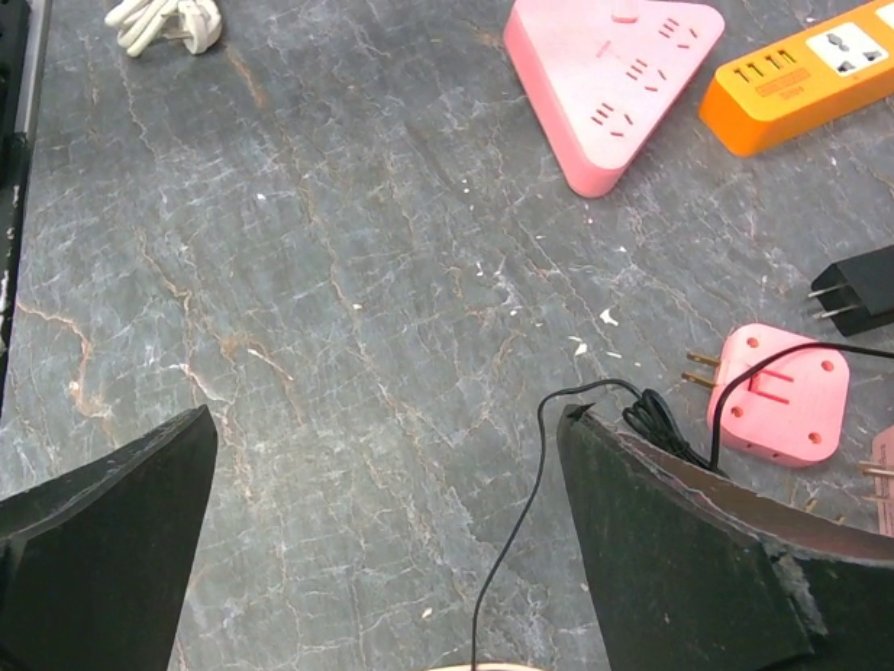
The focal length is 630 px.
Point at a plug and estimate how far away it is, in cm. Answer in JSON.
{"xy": [884, 286], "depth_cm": 31.3}
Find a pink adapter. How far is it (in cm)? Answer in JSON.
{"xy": [606, 54], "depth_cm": 37.8}
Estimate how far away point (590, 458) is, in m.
0.126
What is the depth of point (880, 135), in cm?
38.1
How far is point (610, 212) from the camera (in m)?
0.376
